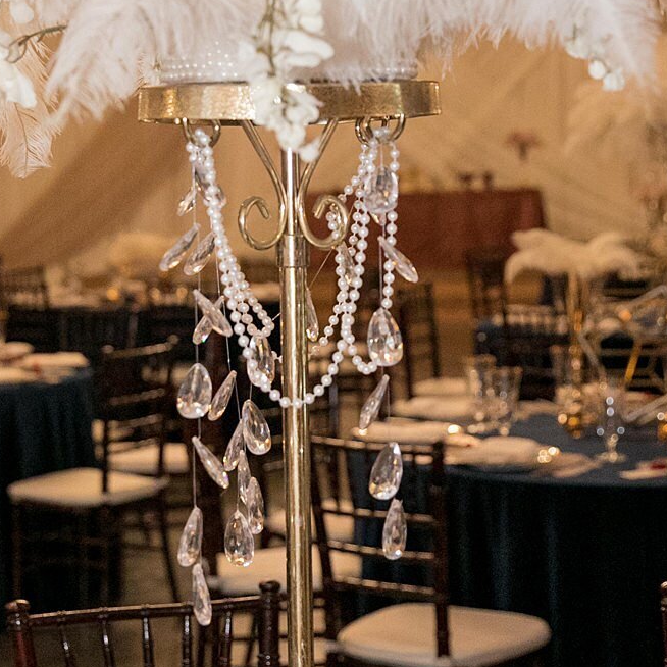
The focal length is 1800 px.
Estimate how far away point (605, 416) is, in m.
4.77
